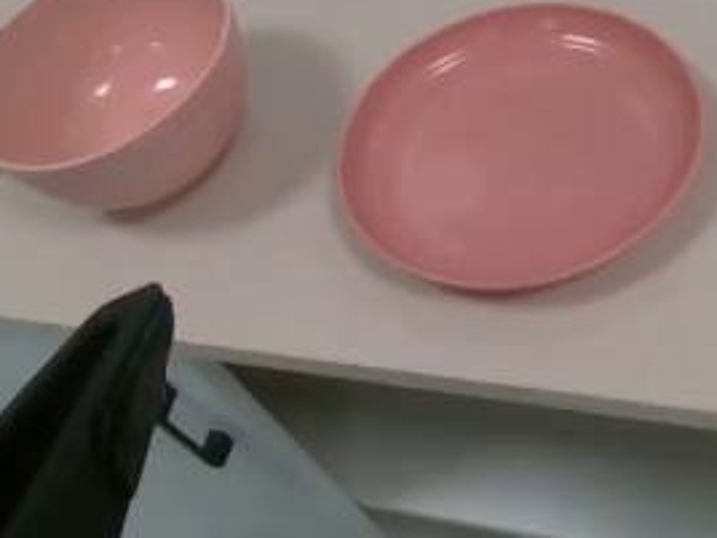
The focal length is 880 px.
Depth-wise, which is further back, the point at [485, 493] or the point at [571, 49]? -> point at [485, 493]
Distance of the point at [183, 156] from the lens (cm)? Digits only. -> 43.9
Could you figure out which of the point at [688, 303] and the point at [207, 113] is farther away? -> point at [207, 113]
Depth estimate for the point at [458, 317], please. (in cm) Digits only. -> 39.3
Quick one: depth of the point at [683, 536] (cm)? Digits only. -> 64.2
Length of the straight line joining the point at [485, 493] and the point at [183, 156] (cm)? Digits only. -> 41.3
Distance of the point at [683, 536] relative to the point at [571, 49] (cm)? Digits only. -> 40.0
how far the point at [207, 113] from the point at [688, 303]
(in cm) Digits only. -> 24.1
